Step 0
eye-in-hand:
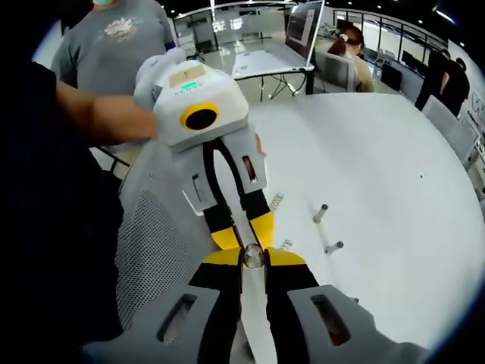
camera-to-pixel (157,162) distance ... 243 mm
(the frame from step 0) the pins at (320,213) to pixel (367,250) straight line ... 137 mm
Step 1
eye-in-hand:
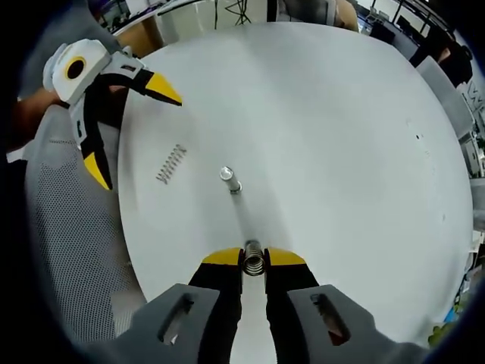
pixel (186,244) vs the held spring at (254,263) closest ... the held spring at (254,263)
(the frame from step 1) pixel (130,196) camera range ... 182 mm
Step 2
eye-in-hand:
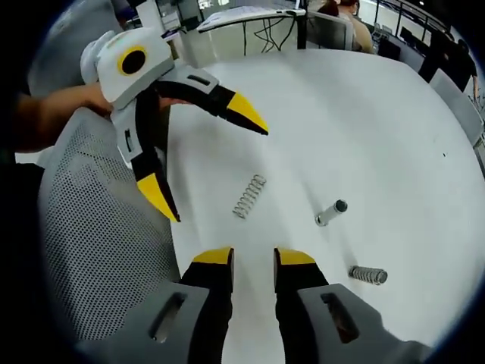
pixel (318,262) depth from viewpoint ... 143 mm
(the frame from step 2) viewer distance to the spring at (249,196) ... 186 mm
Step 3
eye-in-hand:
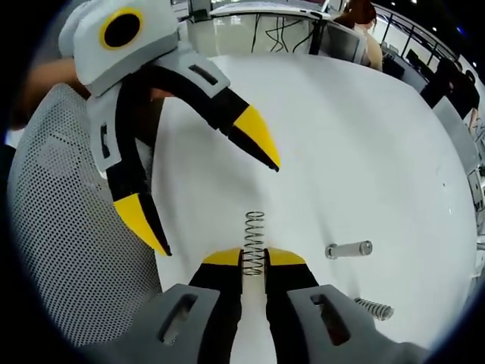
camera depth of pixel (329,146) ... 193 mm
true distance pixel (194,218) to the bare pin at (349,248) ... 146 mm
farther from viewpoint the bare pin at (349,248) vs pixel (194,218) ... pixel (194,218)
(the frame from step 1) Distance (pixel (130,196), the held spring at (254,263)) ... 191 mm
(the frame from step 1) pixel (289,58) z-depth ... 246 mm
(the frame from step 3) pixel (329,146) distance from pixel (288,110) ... 80 mm
